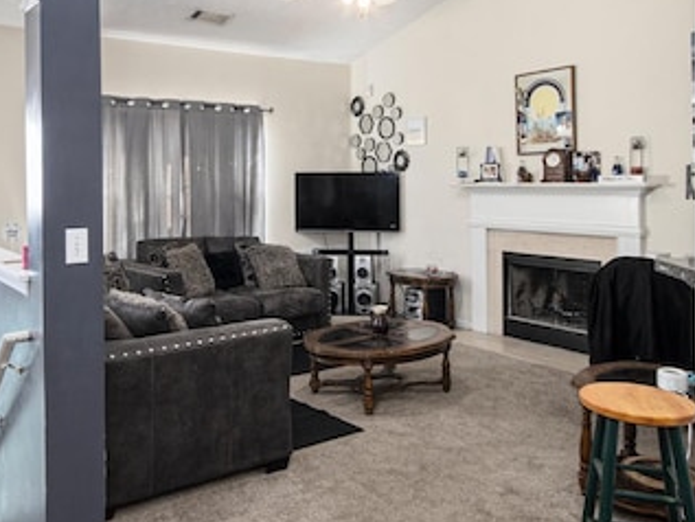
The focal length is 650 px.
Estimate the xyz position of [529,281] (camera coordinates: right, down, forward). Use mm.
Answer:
(1612, 165, 6195)

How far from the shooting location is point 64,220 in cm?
222

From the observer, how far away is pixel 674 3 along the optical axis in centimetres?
489

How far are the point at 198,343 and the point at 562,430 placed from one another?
85.6 inches

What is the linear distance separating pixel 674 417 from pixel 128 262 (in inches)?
182

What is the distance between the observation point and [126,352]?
9.08 feet

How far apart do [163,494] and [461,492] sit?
1347mm

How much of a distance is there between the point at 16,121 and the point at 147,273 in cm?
174

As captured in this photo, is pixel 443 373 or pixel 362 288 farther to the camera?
pixel 362 288

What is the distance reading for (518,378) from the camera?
16.1ft

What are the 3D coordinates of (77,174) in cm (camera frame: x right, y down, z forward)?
(-99, -32, 224)

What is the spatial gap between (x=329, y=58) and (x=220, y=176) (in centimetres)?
202

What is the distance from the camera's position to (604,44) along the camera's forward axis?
5.33 m

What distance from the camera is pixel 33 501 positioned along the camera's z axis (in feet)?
7.90

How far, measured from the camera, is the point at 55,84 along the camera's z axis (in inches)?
85.1

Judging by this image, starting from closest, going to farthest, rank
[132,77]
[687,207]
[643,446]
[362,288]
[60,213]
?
[60,213] < [643,446] < [687,207] < [132,77] < [362,288]

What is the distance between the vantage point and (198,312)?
3.71 meters

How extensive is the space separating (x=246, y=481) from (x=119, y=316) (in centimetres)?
100

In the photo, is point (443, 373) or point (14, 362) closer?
point (14, 362)

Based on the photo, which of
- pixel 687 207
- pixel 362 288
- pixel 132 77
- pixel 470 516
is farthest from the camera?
pixel 362 288

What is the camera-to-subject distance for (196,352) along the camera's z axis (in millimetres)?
2958

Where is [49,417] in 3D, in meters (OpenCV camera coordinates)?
(-1.09, 0.57, 2.28)

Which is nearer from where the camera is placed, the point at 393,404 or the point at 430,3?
the point at 393,404
